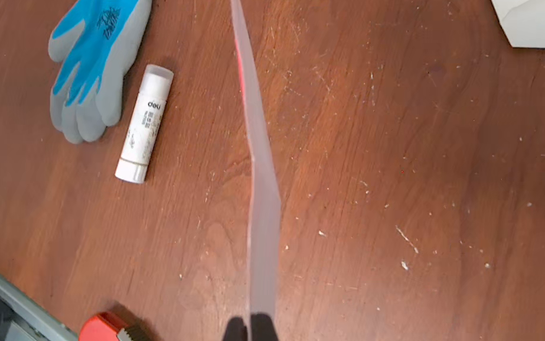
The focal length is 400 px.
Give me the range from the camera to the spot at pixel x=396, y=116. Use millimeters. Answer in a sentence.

Looking through the camera, the spot at pixel x=396, y=116 is about 281mm away.

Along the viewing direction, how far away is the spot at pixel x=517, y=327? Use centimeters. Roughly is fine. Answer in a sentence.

The camera sees the spot at pixel x=517, y=327 at a depth of 25cm.

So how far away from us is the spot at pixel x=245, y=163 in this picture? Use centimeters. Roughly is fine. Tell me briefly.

The spot at pixel x=245, y=163 is at a depth of 32cm.

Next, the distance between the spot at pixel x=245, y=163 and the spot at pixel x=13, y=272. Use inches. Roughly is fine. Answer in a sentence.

A string stretched from the spot at pixel x=245, y=163 to the spot at pixel x=13, y=272 would measure 11in.

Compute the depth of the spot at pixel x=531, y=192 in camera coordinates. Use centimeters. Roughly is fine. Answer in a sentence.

The spot at pixel x=531, y=192 has a depth from the camera of 25cm.

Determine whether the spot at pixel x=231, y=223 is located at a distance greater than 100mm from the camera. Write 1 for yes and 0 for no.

1

